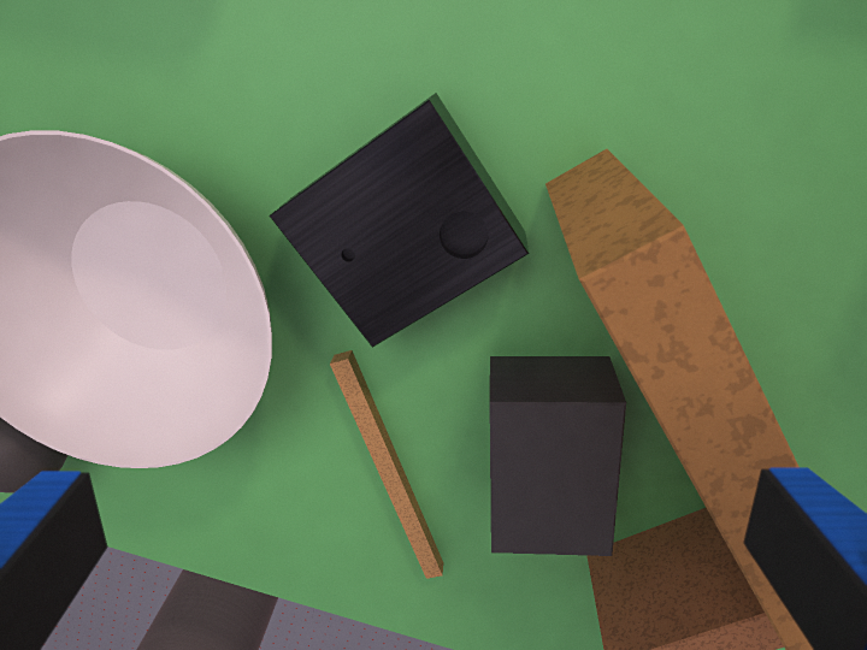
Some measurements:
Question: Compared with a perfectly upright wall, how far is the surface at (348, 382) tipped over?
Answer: 90 deg

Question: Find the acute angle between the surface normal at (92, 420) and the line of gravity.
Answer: 55 deg

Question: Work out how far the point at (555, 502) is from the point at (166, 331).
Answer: 17.7 centimeters

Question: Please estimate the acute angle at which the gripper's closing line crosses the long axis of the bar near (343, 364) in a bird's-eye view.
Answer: 71 deg

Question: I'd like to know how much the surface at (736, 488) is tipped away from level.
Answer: 0 deg

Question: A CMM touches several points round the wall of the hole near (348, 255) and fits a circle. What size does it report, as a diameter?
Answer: 0.5 centimeters

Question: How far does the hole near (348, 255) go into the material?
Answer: 0.3 centimeters

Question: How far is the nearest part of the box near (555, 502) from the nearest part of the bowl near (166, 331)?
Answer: 8.0 centimeters

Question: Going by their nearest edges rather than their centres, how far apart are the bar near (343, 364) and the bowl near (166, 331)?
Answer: 3.2 centimeters

